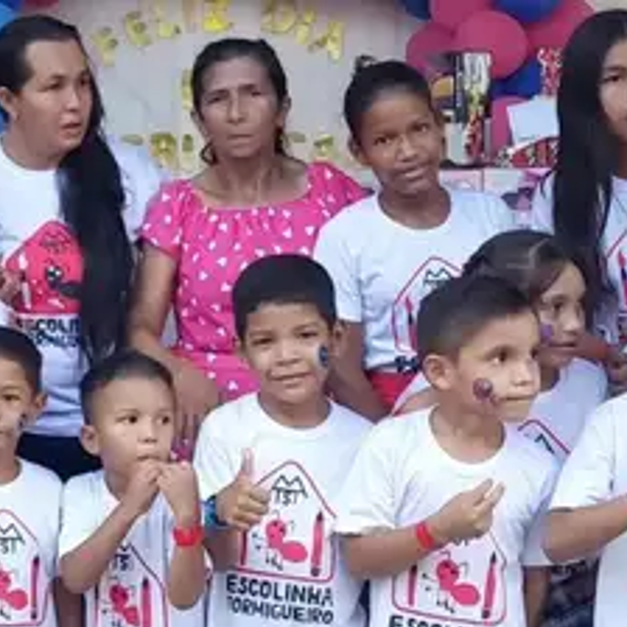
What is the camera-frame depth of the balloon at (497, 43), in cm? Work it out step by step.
Edge pixels: (464, 19), (522, 65)
Real size across the view ≈ 19.1 cm
Size in pixels = √((522 - 464)² + (65 - 19)²) = 74 px
Focal length ≈ 1600 px
Distance = focal length × real size / size in pixels = 1600 × 19.1 / 74 = 413.0 cm
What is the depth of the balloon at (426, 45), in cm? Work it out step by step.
Edge pixels: (443, 26), (414, 66)
Real size across the view ≈ 13.4 cm
Size in pixels = √((443 - 414)² + (66 - 26)²) = 49 px
Distance = focal length × real size / size in pixels = 1600 × 13.4 / 49 = 437.6 cm
